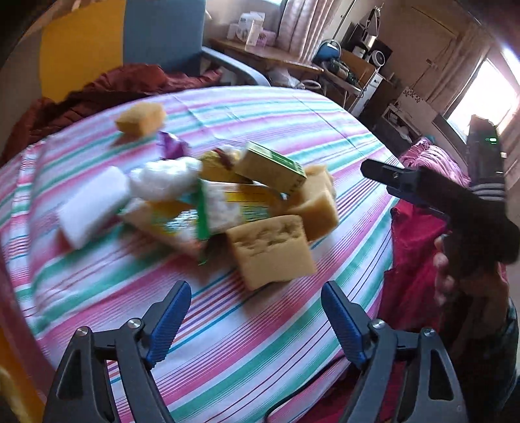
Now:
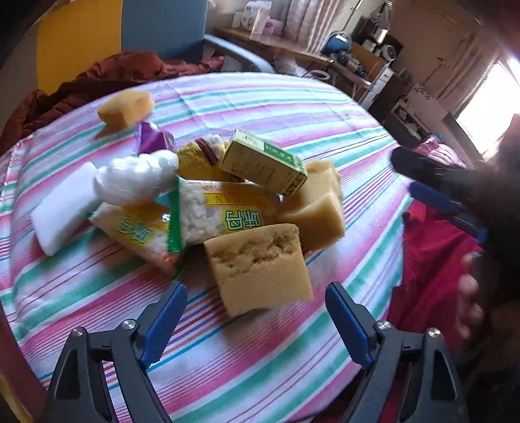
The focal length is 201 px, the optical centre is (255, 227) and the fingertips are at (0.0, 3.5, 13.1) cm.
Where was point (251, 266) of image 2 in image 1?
[267, 247]
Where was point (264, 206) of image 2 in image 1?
[271, 203]
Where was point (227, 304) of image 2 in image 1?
[249, 279]
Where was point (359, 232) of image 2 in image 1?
[353, 225]
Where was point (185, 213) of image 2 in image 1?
[210, 208]
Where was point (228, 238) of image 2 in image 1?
[247, 226]
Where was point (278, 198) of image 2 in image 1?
[282, 196]
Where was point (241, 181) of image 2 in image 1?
[253, 183]
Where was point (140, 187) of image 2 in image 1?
[171, 187]
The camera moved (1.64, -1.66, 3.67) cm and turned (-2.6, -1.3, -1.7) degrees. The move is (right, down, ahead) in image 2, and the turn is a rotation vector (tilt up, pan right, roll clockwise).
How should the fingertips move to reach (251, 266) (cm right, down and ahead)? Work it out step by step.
Same point in image 1: (267, 247)
Lens distortion: small
With the camera's turn undone = (267, 247) rotated by (2.6, 1.3, 1.7) degrees = (271, 238)
Parallax in y = 238 - 266 = -28 px
Pixels from centre = 238 - 227 = 11 px
Depth = (focal length * move down - pixels from centre * move ahead) / parallax = (201 * (-1.66) - 11 * 3.67) / (-28) = (-333.66 - 40.37) / (-28) = -374.03 / (-28) = 13.4 cm
Right of the camera = (x - centre x) * depth / focal length = (251 - 255) * 13.4 / 201 = -0.3 cm
Down from the camera = (y - centre y) * depth / focal length = (266 - 227) * 13.4 / 201 = 2.6 cm
Offset = (right, down, depth) - fingertips = (-0.3, 2.6, 13.4) - (0.0, 3.5, 13.1) = (-0.3, -0.9, 0.3) cm
Is that point where the fingertips would close? maybe
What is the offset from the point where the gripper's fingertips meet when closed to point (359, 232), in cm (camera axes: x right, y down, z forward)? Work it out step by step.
Same point in image 1: (353, 225)
Lens distortion: noticeable, but triangulation still works here
With the camera's turn undone = (353, 225) rotated by (2.6, 1.3, 1.7) degrees = (359, 219)
Parallax in y = 219 - 232 = -13 px
Pixels from centre = 219 - 227 = -8 px
Depth = (focal length * move down - pixels from centre * move ahead) / parallax = (201 * (-1.66) - (-8) * 3.67) / (-13) = (-333.66 - (-29.36)) / (-13) = -304.3 / (-13) = 23.4 cm
Right of the camera: about 13.4 cm
Down from the camera: about 0.7 cm
Offset = (right, down, depth) - fingertips = (13.4, 0.7, 23.4) - (0.0, 3.5, 13.1) = (13.4, -2.8, 10.3) cm
Is that point where the fingertips would close? no
